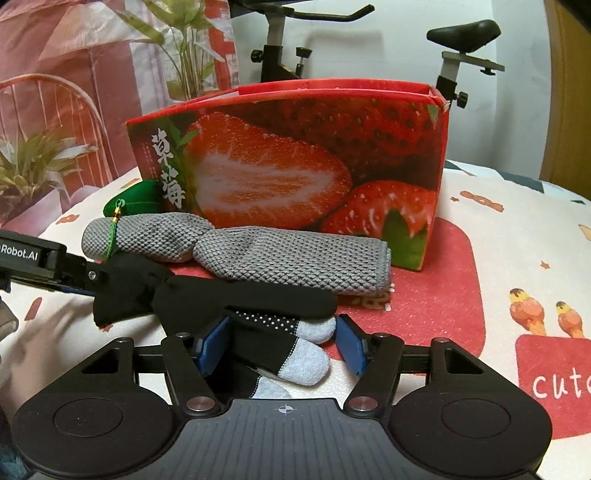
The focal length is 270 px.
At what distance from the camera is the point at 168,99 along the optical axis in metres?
0.575

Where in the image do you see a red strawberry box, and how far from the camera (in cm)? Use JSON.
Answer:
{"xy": [314, 159], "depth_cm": 18.1}

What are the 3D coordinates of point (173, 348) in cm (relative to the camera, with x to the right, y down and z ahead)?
(-3.6, 3.0, 8.4)

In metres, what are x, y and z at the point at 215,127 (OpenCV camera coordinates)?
(-0.054, -0.105, 0.200)

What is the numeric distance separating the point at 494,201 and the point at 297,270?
11.08 inches

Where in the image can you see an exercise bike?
[462, 37]

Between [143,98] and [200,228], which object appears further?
[143,98]

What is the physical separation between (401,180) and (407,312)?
87 mm

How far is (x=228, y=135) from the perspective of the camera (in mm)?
199

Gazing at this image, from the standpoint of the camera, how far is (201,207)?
26.9 cm

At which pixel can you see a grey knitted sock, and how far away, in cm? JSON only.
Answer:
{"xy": [296, 259], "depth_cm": 18.7}

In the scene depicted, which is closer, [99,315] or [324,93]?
[324,93]

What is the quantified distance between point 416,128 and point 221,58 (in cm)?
80.0

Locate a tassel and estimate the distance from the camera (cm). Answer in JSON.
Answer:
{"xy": [112, 235], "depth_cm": 21.9}

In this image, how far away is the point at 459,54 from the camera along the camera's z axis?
0.506 meters

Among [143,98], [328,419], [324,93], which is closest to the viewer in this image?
[328,419]

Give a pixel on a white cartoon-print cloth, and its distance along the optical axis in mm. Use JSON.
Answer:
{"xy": [517, 229], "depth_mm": 218}

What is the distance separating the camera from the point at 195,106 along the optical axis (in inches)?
7.68

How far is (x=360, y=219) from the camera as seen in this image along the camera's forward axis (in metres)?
0.194

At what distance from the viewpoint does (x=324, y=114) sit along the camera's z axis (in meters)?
0.157

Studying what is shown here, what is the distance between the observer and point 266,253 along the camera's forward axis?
195 mm

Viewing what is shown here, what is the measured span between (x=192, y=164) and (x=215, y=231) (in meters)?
0.071
